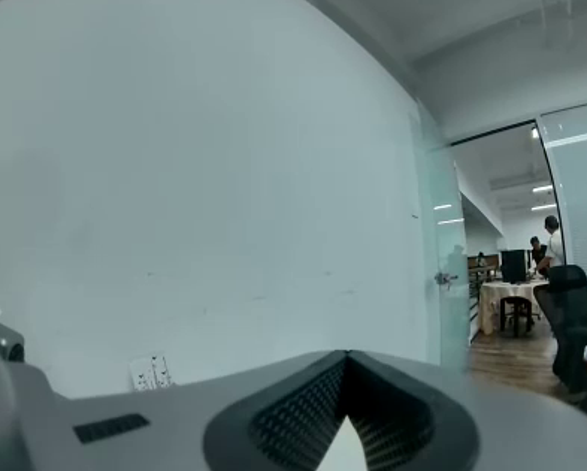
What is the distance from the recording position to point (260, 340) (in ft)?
1.991

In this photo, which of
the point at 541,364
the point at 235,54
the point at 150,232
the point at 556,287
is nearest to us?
the point at 150,232

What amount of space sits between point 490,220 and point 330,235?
3752 millimetres

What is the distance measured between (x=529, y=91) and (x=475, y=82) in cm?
51.8

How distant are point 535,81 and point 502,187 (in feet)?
6.268

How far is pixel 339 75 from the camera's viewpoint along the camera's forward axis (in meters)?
0.963

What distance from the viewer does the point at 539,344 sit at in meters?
1.307

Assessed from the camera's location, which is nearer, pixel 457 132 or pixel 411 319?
pixel 411 319

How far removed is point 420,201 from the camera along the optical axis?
125.6 cm

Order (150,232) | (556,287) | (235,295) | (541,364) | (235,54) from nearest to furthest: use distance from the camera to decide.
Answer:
(150,232), (235,295), (235,54), (556,287), (541,364)

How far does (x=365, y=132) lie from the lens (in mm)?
1014

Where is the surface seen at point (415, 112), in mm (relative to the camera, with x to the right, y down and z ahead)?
(908, -981, 1450)

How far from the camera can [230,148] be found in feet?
2.089

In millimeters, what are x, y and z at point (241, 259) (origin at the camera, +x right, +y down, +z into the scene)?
(-142, 64, 617)

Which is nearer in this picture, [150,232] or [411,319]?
[150,232]

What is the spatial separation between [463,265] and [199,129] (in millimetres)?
1850

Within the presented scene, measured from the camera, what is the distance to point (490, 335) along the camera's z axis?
1.905 meters

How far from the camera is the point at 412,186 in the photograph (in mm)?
1230

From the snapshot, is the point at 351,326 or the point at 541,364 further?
the point at 541,364

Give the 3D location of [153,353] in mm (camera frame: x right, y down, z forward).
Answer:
(-328, 257, 454)

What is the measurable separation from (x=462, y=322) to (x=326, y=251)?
4.331ft

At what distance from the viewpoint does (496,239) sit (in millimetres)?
2897

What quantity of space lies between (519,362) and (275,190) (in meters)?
2.477
